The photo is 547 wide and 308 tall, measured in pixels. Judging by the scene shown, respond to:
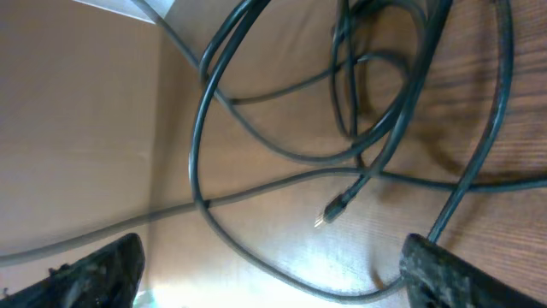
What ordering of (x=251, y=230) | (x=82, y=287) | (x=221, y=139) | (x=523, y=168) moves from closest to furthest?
(x=82, y=287)
(x=523, y=168)
(x=251, y=230)
(x=221, y=139)

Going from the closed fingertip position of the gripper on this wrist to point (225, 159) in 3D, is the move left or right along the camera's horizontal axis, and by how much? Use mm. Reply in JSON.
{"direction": "left", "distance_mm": 71}

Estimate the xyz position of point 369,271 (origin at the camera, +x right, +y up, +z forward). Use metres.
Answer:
(0.075, -0.091, 0.211)

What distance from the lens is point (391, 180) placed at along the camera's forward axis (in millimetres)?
201

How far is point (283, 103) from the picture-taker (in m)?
0.315

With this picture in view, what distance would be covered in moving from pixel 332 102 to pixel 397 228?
121 millimetres

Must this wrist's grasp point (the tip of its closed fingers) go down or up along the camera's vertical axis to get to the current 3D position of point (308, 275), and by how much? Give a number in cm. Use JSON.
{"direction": "down", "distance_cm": 8.3}

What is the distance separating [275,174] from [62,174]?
0.704 m

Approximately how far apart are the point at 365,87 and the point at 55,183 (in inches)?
32.82

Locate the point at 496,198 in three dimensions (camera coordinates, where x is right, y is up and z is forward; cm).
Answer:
(12.3, -2.5, 15.0)

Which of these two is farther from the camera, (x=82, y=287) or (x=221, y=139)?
(x=221, y=139)

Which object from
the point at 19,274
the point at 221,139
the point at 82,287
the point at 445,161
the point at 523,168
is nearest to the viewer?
the point at 82,287

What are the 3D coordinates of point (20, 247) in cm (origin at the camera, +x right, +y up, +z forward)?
(-63.1, -23.8, 69.1)

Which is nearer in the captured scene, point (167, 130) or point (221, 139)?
point (221, 139)

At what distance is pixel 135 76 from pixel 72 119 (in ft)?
0.687

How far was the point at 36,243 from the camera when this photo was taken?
2.325ft

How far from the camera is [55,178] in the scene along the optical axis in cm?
73.0

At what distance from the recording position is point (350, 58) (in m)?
0.239

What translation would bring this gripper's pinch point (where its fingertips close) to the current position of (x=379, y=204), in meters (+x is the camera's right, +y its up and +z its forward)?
(0.082, -0.004, 0.113)

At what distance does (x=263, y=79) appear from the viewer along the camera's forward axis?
1.162ft

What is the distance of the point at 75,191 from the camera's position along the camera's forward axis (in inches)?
29.64

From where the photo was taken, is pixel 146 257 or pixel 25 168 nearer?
pixel 25 168

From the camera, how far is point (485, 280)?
6.4 centimetres

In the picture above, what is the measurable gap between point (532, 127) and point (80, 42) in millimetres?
953

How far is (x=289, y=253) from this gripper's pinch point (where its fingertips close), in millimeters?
208

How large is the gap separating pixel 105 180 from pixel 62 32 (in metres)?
0.418

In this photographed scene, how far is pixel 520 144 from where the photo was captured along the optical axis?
0.469 feet
